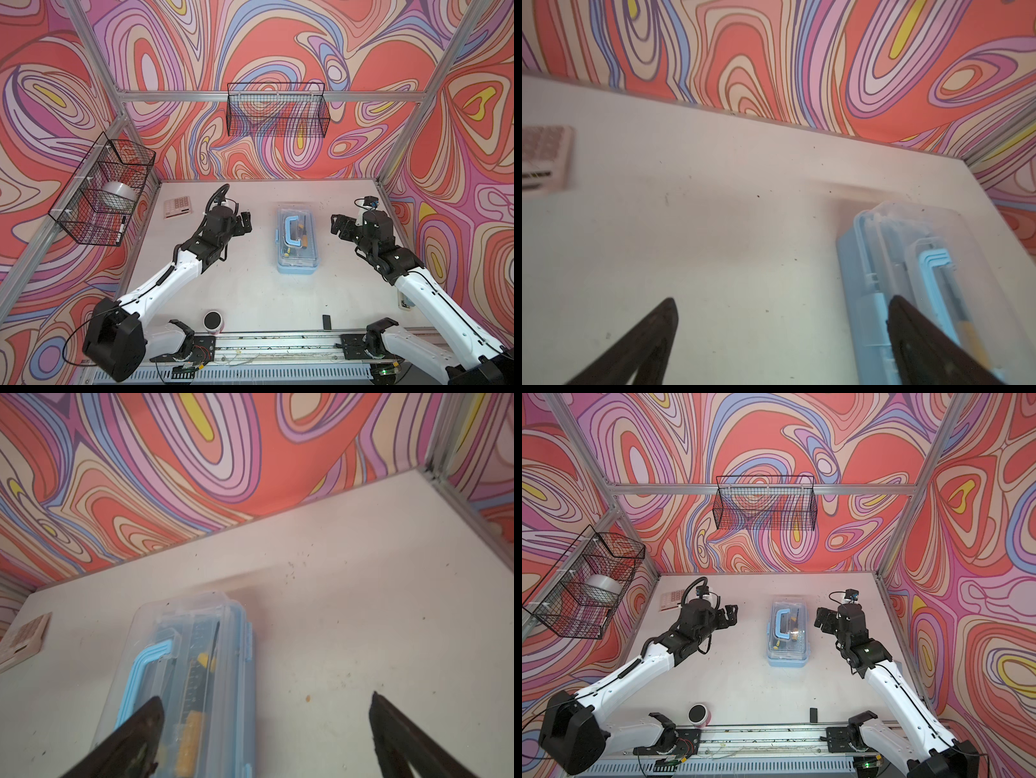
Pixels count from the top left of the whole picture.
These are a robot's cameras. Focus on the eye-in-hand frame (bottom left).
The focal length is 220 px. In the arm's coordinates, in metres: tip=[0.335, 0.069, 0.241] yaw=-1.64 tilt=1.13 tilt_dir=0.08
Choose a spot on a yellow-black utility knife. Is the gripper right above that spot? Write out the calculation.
Yellow-black utility knife: pixel (189, 743)
Spot straight below the gripper: (314, 738)
Offset right in the picture ≈ -0.123 m
Offset up in the picture ≈ -0.006 m
Picture right, in the arm's axes = (cos(yaw), sin(yaw)) = (cos(-1.64), sin(-1.64)) = (-0.069, -0.998)
Picture up, in the arm's axes = (-sin(yaw), cos(yaw)) = (0.998, -0.069)
Move = offset right · picture right + offset up · picture up = -0.123 · (-0.069, -0.998) + (-0.006) · (0.998, -0.069) = (0.002, 0.123) m
Target = tip + move = (0.335, 0.069) + (0.002, 0.123) = (0.337, 0.192) m
Distance to move = √(0.002² + 0.123²) = 0.123 m
Lined up (within 0.02 m)? 0.123 ≥ 0.02, so no
